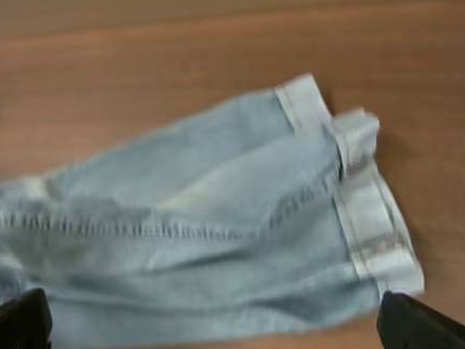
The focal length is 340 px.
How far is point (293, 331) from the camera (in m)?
0.251
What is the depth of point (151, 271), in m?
0.271
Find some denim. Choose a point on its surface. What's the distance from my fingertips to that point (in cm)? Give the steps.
Where the fingertips would meet: at (221, 307), depth: about 9.5 cm
Denim: at (217, 235), depth: about 26.7 cm
Forward = object depth - fingertip depth = 26.7 - 9.5 = 17.2 cm
Right of the fingertips: about -0.3 cm
Down from the fingertips: about 0.7 cm
Distance = sqrt(forward^2 + right^2 + down^2) = sqrt(17.2^2 + (-0.3)^2 + 0.7^2) = 17.2 cm
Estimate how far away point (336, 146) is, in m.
0.252
